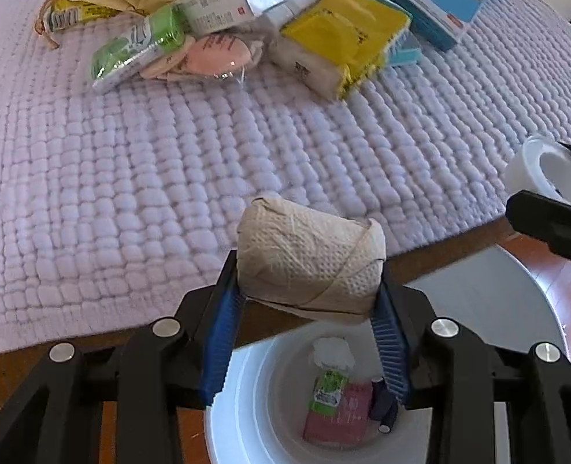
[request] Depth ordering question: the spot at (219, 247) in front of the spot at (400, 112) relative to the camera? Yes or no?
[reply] yes
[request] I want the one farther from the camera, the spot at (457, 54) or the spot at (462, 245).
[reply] spot at (457, 54)
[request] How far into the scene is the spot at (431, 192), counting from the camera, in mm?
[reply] 168
